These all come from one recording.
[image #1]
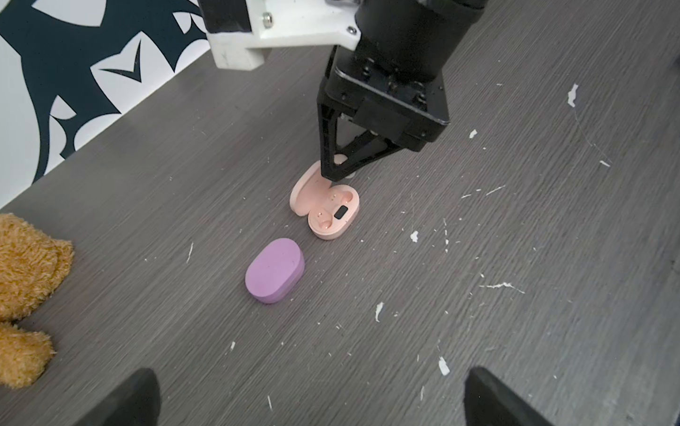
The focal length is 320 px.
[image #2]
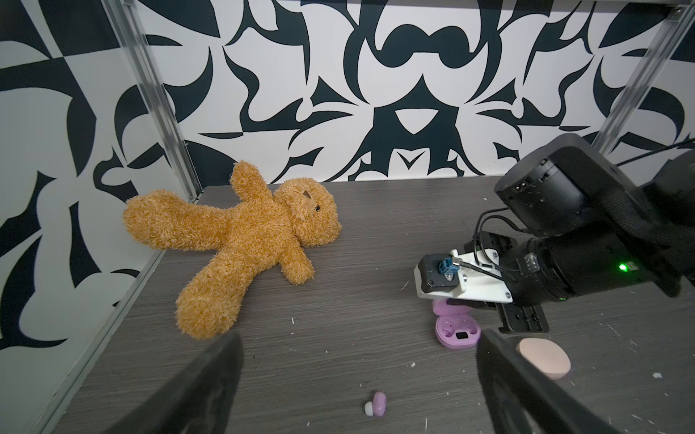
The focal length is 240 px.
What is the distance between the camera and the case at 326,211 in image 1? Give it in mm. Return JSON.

{"estimate_mm": 320}

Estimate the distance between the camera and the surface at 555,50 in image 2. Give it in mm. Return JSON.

{"estimate_mm": 611}

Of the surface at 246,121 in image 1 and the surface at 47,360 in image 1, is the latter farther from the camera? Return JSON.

{"estimate": false}

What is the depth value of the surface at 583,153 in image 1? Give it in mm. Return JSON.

{"estimate_mm": 331}

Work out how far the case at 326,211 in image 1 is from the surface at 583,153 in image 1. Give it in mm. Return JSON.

{"estimate_mm": 253}

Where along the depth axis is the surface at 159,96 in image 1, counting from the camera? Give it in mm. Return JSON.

{"estimate_mm": 530}

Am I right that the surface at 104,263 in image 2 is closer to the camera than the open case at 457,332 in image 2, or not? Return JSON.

{"estimate": false}

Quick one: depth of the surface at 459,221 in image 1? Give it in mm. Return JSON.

{"estimate_mm": 313}

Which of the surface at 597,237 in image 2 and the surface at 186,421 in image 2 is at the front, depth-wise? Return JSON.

{"estimate": "surface at 186,421 in image 2"}

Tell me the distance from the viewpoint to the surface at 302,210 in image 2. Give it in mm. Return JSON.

{"estimate_mm": 420}

